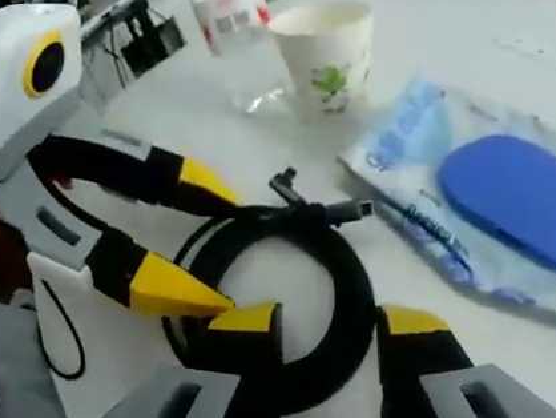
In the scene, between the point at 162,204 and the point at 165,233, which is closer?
the point at 162,204

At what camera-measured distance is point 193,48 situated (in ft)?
1.358

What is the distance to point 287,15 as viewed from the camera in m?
0.170

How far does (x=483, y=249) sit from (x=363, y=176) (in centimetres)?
7.7

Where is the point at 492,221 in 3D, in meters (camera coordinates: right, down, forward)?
(0.109, 0.009, 0.115)

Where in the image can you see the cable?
[347,274]

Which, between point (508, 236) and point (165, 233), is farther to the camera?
point (165, 233)

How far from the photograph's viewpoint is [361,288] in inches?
4.90

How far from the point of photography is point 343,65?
154 millimetres

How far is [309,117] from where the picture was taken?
20.2 cm

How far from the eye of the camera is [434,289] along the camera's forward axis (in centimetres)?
11.9

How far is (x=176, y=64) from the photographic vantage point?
0.390 m

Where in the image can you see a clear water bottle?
(228,13)

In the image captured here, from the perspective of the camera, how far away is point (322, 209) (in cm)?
14.3

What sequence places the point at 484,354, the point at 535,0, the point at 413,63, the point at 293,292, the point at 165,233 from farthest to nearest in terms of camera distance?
the point at 535,0 → the point at 413,63 → the point at 165,233 → the point at 293,292 → the point at 484,354

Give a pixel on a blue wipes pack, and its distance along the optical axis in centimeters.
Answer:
(514,203), 11.3 centimeters

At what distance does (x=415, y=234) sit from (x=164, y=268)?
120 millimetres

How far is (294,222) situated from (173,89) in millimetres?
281

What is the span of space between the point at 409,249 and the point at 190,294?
0.108m

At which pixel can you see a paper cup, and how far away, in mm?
[323, 55], 148 mm

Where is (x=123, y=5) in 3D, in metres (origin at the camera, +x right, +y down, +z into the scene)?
(-0.309, -0.352, 0.361)
